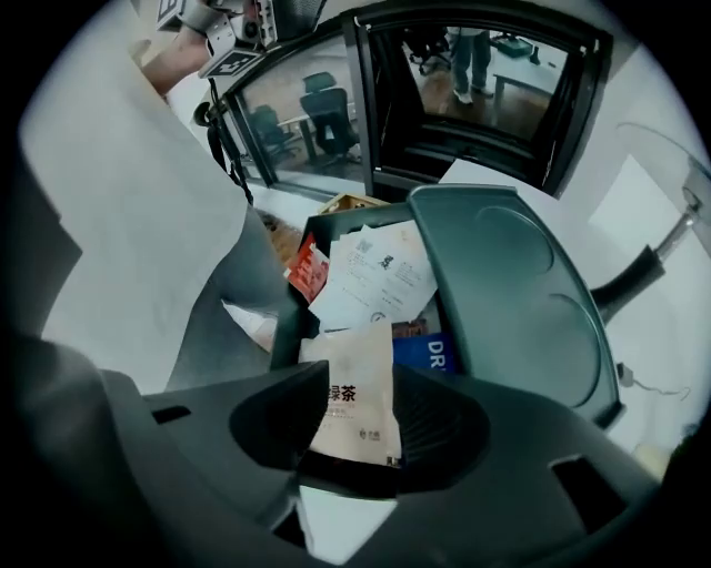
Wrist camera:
Check: the white packet at (376, 273) nearer than 0.3 metres to camera?
(a) Yes
(b) No
(a) Yes
I want to know how far the blue packet at (449, 353) is from the red packet at (310, 273).
(a) 0.250 metres
(b) 0.138 metres
(b) 0.138 metres
For the blue packet at (449, 353) and the red packet at (310, 273), which is farther from the camera?
(a) the blue packet
(b) the red packet
(b) the red packet
I'd like the distance from the camera to point (428, 181).
(a) 1.163 metres
(b) 0.764 metres
(b) 0.764 metres
